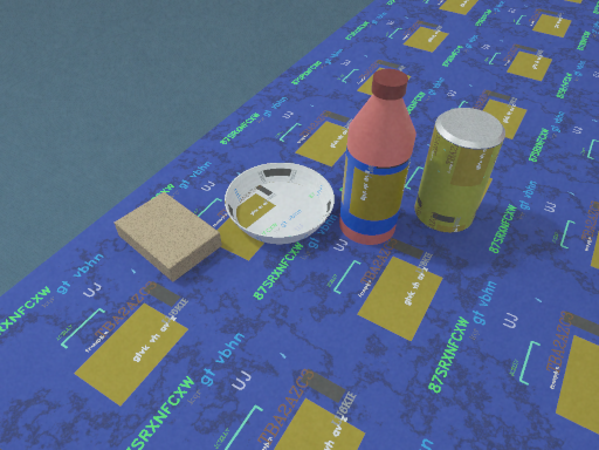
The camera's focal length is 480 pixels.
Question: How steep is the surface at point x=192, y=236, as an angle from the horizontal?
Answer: roughly 0 degrees

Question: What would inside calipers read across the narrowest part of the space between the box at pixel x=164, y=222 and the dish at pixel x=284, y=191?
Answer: roughly 20 millimetres

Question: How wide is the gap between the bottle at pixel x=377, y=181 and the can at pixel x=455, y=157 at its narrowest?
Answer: roughly 26 millimetres

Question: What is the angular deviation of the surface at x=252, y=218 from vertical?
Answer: roughly 90 degrees

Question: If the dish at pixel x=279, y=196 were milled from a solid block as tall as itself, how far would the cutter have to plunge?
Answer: roughly 21 millimetres

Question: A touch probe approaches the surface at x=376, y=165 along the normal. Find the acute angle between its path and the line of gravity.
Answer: roughly 90 degrees

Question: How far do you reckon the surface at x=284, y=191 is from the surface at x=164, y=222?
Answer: roughly 145 millimetres

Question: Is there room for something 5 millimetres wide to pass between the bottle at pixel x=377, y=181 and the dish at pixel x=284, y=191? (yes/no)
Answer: yes

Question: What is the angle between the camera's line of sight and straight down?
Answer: roughly 44 degrees

